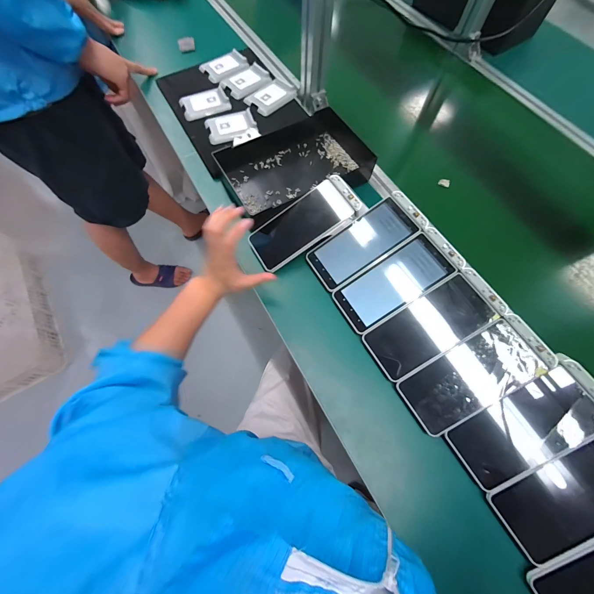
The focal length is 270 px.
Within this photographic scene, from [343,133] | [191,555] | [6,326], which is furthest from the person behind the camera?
[6,326]

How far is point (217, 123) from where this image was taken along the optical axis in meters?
0.575

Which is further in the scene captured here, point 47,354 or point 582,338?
point 47,354

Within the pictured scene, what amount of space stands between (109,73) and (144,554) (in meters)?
0.788

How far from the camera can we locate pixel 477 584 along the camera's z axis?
1.045 feet

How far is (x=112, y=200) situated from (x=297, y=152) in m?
0.554

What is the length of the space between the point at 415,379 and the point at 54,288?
5.194 feet

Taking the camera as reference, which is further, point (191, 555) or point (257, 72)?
point (257, 72)

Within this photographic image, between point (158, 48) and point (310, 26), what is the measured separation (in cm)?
76.0

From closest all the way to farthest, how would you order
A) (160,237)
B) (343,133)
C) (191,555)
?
(191,555), (343,133), (160,237)

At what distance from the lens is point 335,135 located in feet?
1.816

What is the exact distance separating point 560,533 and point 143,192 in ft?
3.622

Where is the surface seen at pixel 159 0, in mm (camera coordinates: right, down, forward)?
(-431, -927, 843)

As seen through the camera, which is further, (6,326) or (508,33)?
(6,326)

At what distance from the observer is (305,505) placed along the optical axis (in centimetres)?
25.8

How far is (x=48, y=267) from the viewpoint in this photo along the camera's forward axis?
1.283 meters

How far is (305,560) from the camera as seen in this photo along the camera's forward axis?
188 millimetres

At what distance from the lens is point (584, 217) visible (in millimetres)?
662

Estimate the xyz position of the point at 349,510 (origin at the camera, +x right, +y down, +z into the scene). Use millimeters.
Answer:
(55, 225, 285)

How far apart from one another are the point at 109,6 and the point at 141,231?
76.2 centimetres

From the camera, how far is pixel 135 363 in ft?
1.202

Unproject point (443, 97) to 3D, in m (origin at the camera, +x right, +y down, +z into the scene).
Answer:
(0.427, -0.580, 0.784)

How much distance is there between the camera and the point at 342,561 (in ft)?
0.758
